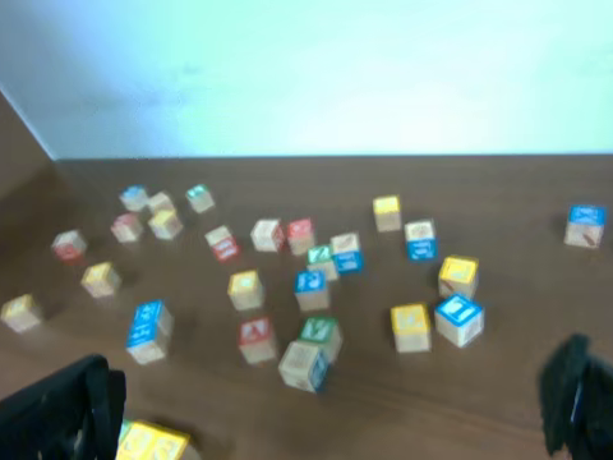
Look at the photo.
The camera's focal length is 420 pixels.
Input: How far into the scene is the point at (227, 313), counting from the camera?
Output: Estimated at 493 millimeters.
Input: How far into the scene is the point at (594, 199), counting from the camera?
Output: Estimated at 496 millimeters.
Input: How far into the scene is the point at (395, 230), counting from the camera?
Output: Estimated at 538 millimeters.
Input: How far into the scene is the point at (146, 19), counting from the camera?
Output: Estimated at 695 millimeters.
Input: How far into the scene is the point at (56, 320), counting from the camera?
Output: Estimated at 558 millimeters.
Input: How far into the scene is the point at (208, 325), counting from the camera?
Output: Estimated at 485 millimeters.
